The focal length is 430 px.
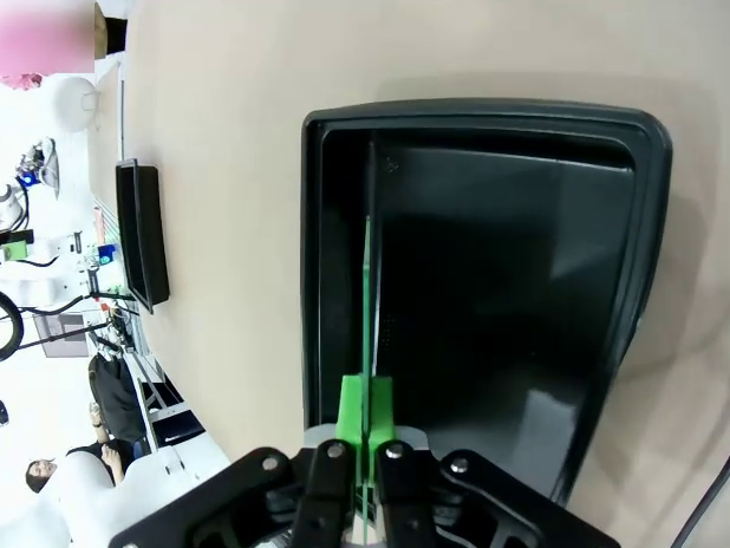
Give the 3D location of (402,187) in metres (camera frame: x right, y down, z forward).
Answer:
(0.016, -0.037, 0.177)

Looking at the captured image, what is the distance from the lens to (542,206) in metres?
0.132

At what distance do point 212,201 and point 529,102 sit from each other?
291 mm

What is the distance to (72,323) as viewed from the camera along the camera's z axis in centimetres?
214.1

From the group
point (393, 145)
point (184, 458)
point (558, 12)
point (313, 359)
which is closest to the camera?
point (558, 12)

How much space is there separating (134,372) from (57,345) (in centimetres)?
127.6

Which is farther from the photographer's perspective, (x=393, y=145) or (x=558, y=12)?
(x=393, y=145)

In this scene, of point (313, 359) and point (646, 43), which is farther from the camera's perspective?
point (313, 359)

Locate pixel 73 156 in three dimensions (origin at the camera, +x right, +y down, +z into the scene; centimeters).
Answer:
(-190.5, -79.0, 223.5)

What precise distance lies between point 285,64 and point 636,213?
207 millimetres

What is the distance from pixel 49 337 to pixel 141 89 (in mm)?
2335

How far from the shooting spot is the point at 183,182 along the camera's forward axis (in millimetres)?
381

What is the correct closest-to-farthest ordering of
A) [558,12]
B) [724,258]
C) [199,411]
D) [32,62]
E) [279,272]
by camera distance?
[724,258], [558,12], [279,272], [199,411], [32,62]

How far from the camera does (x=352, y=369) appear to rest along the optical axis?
21.0 centimetres

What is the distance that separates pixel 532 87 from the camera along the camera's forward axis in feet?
0.410

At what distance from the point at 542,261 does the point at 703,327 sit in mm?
60

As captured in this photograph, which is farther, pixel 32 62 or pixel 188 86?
pixel 32 62

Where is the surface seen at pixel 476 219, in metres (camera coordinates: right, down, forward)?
(0.042, -0.021, 0.153)

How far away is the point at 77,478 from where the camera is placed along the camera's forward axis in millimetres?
546

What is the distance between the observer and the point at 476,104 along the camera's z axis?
0.111 meters

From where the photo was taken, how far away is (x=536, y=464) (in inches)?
5.79

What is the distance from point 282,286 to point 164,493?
0.568 meters

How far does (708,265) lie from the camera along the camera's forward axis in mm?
93
